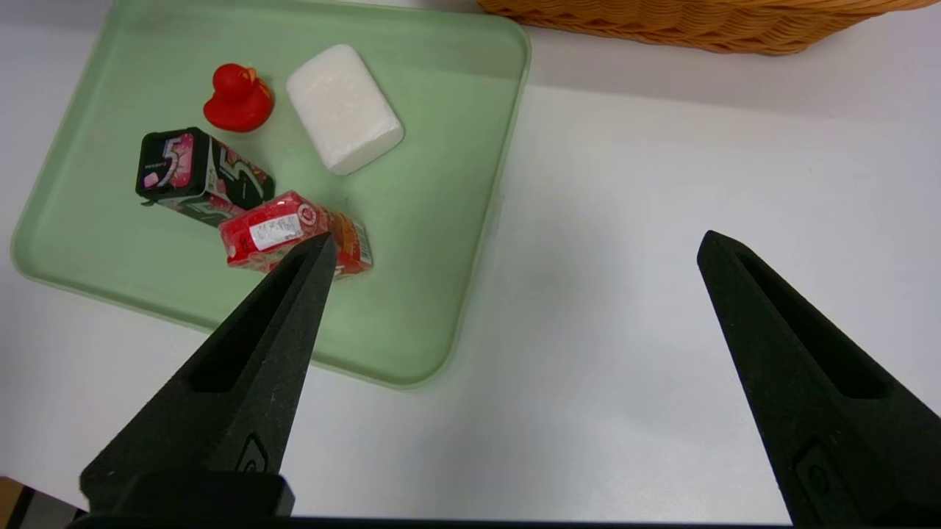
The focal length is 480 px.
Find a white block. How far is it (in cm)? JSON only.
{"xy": [338, 100], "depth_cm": 33.3}
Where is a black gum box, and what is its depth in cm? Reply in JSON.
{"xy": [197, 178], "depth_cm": 27.9}
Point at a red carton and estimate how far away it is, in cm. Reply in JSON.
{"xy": [289, 219], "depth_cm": 24.4}
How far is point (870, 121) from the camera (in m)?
0.291
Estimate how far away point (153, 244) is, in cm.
36.8
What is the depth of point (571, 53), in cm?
34.0
